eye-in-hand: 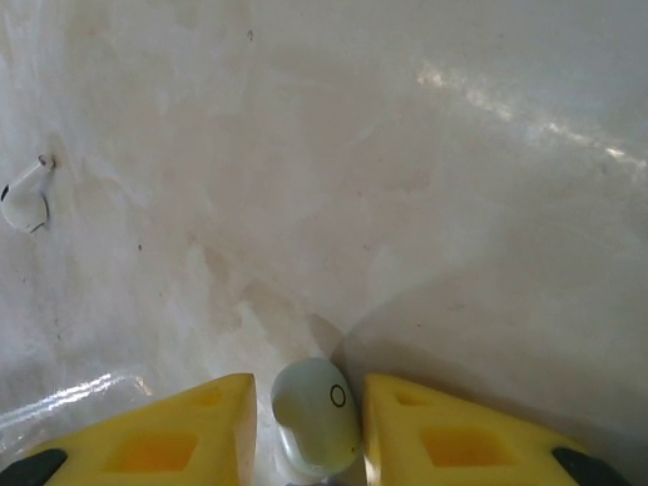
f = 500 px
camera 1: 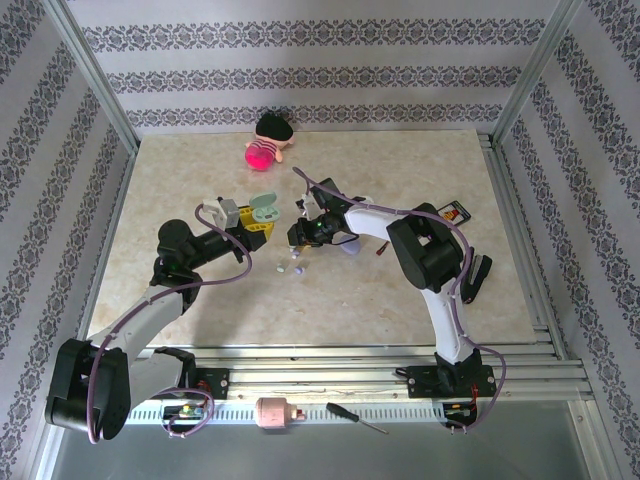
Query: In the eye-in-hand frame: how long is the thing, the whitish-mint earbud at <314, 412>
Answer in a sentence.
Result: That's around 2.1 cm.
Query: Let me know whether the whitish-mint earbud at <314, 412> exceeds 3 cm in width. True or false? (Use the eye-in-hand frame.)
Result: False
